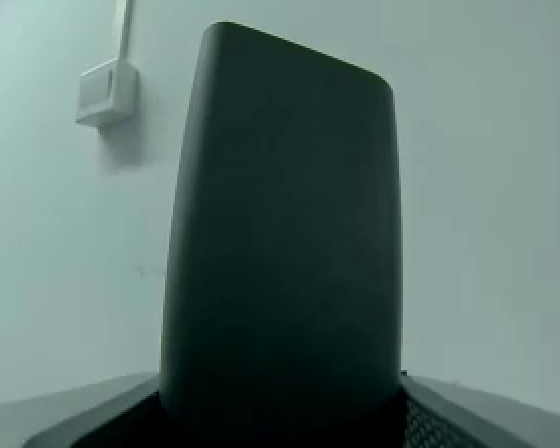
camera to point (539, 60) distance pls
247 millimeters
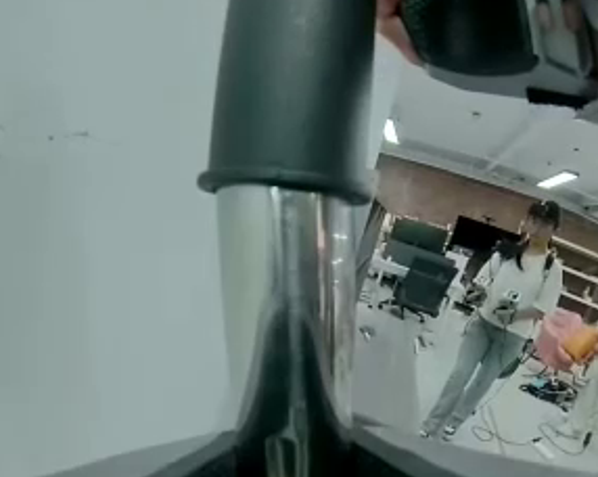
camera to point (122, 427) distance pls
392 millimeters
